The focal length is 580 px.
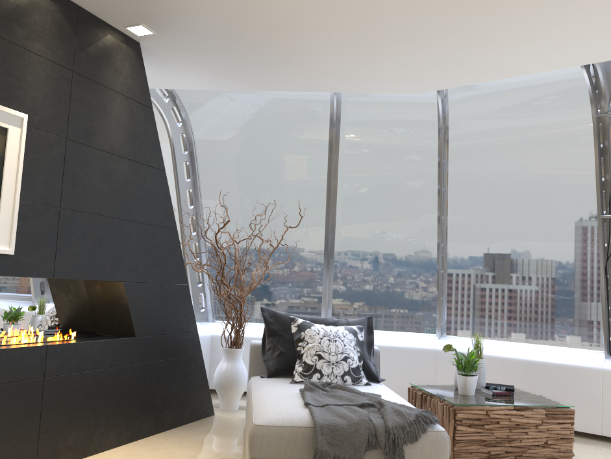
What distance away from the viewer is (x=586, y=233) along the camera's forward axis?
542 centimetres

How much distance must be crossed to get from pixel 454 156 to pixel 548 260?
4.61ft

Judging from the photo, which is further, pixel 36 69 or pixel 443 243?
pixel 443 243

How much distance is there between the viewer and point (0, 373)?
3185 mm

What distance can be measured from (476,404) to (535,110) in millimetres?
2854

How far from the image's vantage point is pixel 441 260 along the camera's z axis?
6115 millimetres

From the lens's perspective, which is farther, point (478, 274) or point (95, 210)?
point (478, 274)

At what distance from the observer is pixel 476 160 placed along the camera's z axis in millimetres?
5917

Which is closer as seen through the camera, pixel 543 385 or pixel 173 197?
pixel 543 385

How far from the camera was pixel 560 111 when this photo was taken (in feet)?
17.4

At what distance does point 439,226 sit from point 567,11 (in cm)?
284

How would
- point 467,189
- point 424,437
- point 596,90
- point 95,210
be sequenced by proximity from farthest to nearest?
point 467,189
point 596,90
point 95,210
point 424,437

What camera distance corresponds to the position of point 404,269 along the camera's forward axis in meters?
6.39

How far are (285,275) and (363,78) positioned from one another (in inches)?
104

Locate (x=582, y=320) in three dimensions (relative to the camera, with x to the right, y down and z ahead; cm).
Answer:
(268, 88, 558)

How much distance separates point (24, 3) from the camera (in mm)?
3311

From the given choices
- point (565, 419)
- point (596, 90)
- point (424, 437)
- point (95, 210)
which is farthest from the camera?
point (596, 90)

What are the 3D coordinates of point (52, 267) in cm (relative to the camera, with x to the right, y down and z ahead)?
(-154, 23, 350)

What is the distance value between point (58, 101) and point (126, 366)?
188cm

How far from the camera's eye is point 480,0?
132 inches

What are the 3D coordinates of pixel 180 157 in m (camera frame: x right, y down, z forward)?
(-1.34, -0.77, 6.17)

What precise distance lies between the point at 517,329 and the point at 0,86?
5116 mm

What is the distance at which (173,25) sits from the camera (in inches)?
153
